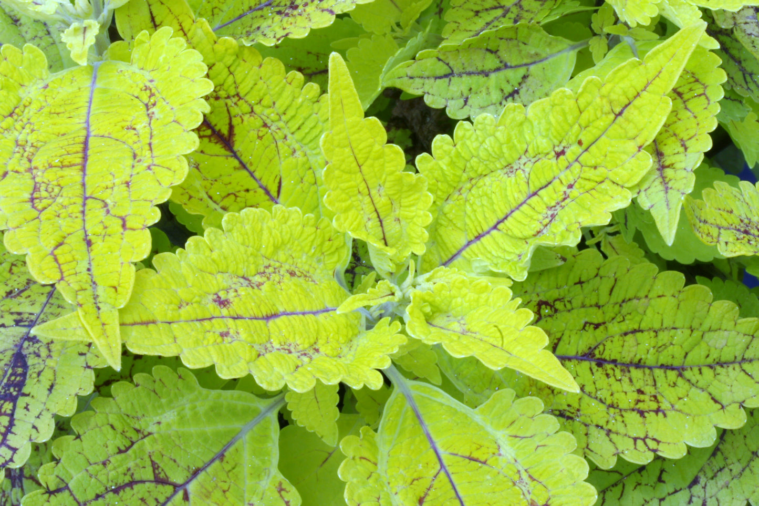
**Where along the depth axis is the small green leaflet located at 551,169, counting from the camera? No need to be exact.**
20 cm

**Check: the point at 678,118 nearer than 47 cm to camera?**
yes

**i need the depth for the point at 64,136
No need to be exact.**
19 cm

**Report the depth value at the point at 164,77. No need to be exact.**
20 cm

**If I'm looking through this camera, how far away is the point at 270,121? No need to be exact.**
22 cm

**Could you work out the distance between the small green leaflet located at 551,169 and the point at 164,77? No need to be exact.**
9 cm

